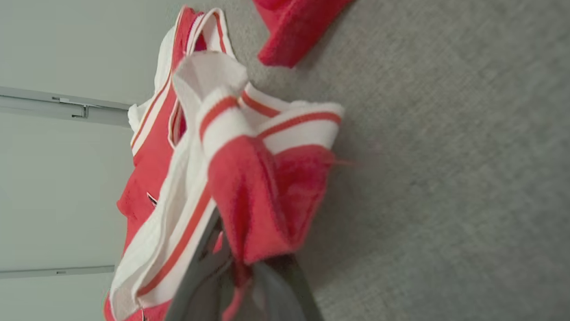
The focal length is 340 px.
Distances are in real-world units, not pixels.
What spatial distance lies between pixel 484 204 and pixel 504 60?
3.2 cm

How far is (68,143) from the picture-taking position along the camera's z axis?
795 millimetres

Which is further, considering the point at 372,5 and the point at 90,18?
the point at 90,18

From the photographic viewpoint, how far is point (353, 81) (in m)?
0.115

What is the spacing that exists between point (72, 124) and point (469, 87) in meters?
0.869

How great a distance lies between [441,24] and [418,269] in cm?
6.4

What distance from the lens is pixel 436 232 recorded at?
0.309 feet

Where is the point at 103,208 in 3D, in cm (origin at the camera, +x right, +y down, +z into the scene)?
(-60.3, 15.7, 104.8)

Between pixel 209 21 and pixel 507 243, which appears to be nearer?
pixel 507 243

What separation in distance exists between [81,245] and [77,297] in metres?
0.298

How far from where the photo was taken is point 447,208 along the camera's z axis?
0.302ft

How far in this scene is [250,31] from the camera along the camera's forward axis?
0.170 metres

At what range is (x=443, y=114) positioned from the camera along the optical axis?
9.3cm

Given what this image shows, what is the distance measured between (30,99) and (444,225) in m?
0.841

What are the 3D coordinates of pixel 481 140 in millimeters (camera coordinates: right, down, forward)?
(45, -4, 87)

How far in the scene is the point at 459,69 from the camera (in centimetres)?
9.0

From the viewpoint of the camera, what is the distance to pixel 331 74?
0.122 m

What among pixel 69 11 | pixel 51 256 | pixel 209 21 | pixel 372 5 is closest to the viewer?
pixel 372 5

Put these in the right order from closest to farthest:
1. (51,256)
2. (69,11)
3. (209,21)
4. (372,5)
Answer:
(372,5), (209,21), (69,11), (51,256)

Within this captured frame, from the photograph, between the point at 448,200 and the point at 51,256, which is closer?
the point at 448,200

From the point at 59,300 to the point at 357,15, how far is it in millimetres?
1632

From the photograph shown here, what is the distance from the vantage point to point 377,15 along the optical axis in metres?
0.108

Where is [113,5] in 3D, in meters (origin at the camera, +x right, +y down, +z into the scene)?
(-0.308, -0.282, 0.586)
